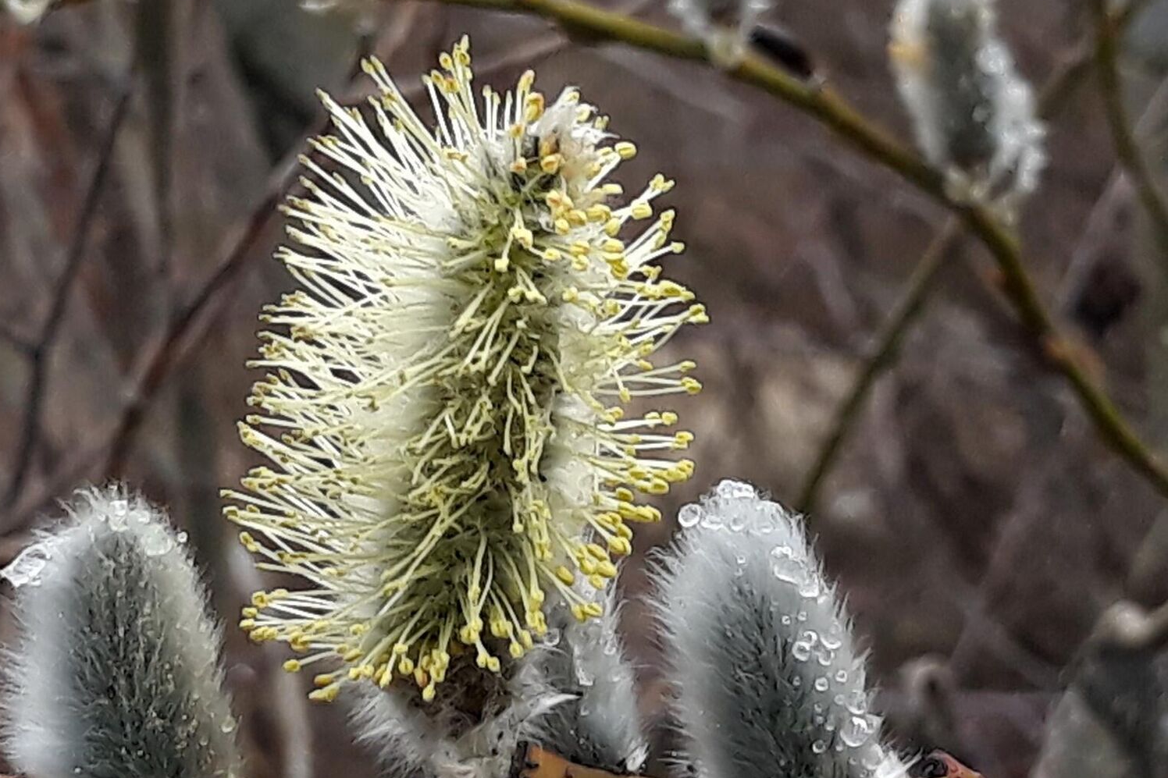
**What's the distance from my viewpoint to the catkin with yellow tips at (456, 389), in centimeters?**
Roughly 13.3 centimetres.

**Find out if the fuzzy grey catkin at (771, 686) is farther than 29 centimetres from the camera
Write 1 for yes and 0 for no.**
0

**what depth is the surface at (386, 541) at
[centimeters]**
Roughly 13.4 centimetres.

